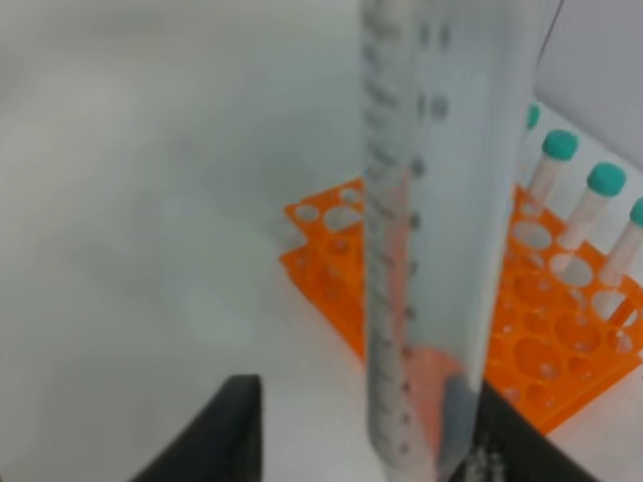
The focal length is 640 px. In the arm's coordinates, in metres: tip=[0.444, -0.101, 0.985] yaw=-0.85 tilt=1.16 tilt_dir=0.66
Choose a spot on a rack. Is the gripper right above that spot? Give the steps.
Rack: pixel (546, 340)
Going straight down, the gripper lands: below the picture
Error right in the picture ≈ 0.167 m
Error up in the picture ≈ 0.178 m
Picture right, in the arm's axes = (cos(yaw), sin(yaw)) = (cos(-0.85), sin(-0.85)) = (0.660, -0.751)
Picture up, in the arm's axes = (-sin(yaw), cos(yaw)) = (0.751, 0.660)
Move = error right × picture right + error up × picture up = 0.167 × (0.660, -0.751) + 0.178 × (0.751, 0.660) = (0.244, -0.008) m
Goal = tip + move = (0.444, -0.101) + (0.244, -0.008) = (0.688, -0.109) m
Length of the move = √(0.244² + (-0.008)²) = 0.244 m
Lined up (within 0.02 m)? 0.244 ≥ 0.02, so no
